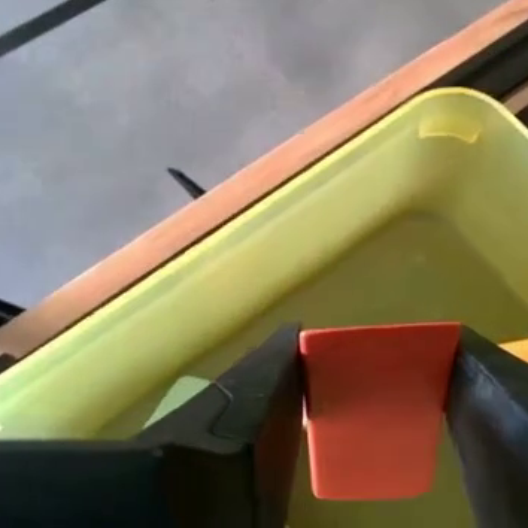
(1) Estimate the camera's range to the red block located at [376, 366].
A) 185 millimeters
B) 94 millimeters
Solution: B
